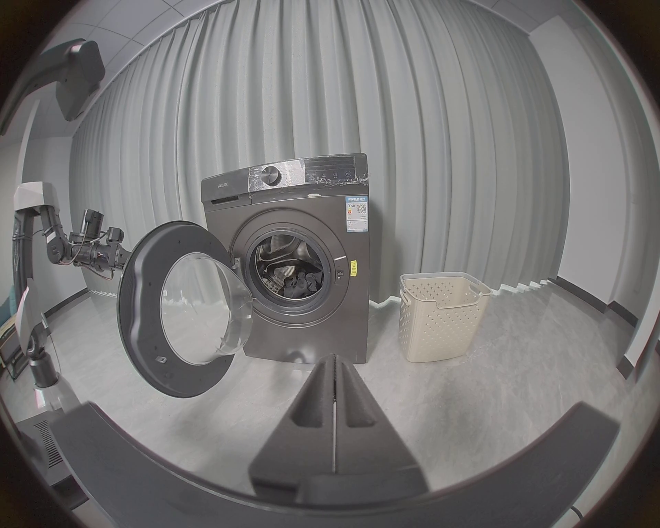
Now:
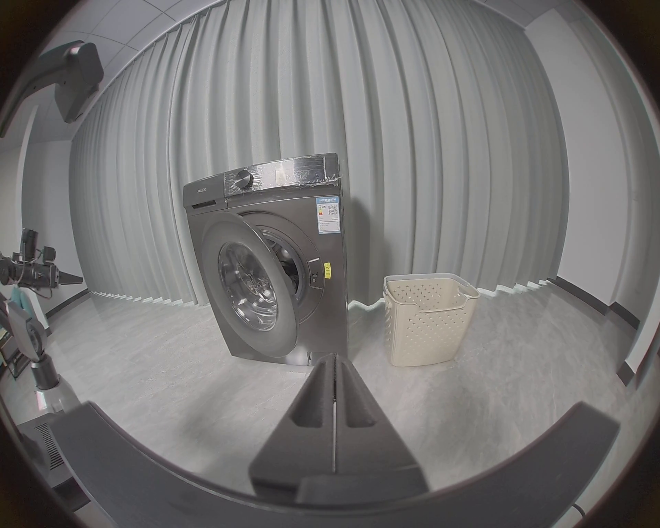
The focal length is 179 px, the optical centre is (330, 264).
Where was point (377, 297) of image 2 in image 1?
[388, 295]
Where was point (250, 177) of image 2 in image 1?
[277, 173]
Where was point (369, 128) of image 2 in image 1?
[383, 130]
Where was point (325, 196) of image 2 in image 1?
[354, 195]
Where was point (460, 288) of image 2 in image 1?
[471, 286]
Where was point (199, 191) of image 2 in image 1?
[220, 186]
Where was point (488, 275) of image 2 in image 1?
[493, 274]
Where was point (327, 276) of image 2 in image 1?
[353, 274]
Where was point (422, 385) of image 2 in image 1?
[438, 379]
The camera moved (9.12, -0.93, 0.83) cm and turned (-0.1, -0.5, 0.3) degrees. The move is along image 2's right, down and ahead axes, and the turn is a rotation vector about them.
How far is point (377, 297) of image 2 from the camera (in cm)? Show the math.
Same point in image 1: (388, 295)
Lens distortion: small
Corrected for the turn = (388, 295) rotated by (0.1, 0.5, -0.3) degrees = (390, 294)
Parallax in x = 390 - 377 = 13 px
Pixels from centre = 390 - 330 = 60 px
Depth = (focal length * move right - pixels from centre * move ahead) / parallax = (179 * 9.12 - 60 * 0.83) / 13 = (1632.48 - 49.8) / 13 = 1582.68 / 13 = 121.7 cm
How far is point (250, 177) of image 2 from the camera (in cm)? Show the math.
Same point in image 1: (277, 173)
Lens distortion: too large to triangulate
Depth: about 48.9 cm
